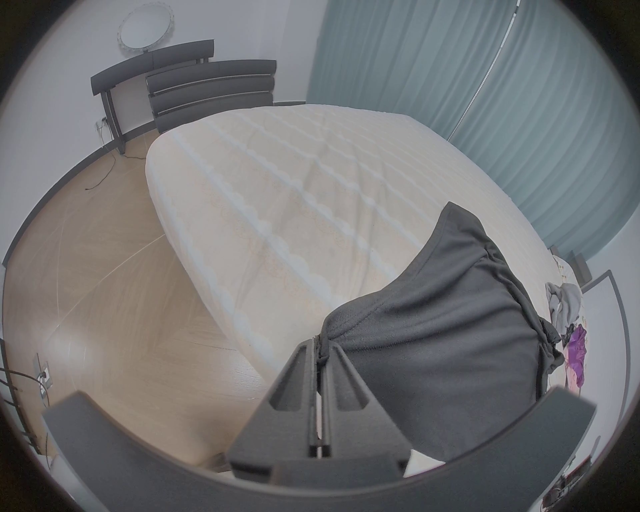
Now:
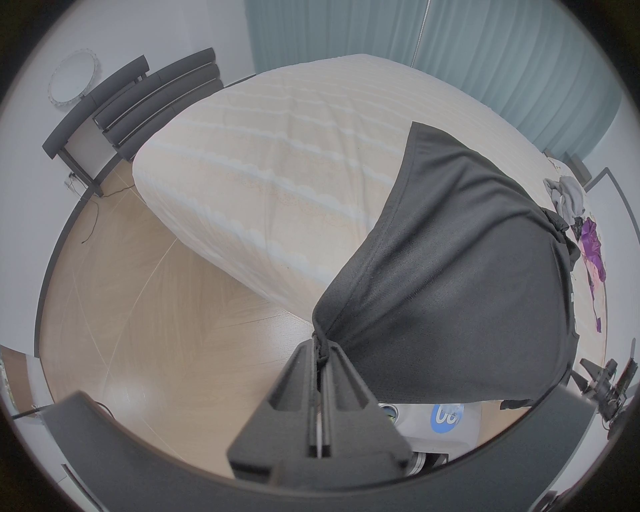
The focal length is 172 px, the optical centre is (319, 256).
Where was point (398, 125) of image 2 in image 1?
[421, 206]
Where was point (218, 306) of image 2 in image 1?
[182, 317]
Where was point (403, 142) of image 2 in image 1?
[422, 229]
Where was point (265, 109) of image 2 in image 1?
[294, 145]
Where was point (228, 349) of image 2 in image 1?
[178, 364]
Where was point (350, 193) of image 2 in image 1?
[346, 281]
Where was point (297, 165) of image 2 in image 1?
[300, 226]
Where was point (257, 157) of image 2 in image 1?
[262, 200]
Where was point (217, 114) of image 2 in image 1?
[246, 132]
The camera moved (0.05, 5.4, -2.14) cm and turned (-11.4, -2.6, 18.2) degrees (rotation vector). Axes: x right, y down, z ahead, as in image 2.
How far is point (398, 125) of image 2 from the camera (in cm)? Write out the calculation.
Same point in image 1: (421, 206)
Lens distortion: too large to triangulate
Estimated depth ≈ 26.1 cm
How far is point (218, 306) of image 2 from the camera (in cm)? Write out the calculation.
Same point in image 1: (182, 317)
Lens distortion: too large to triangulate
Estimated depth ≈ 53.5 cm
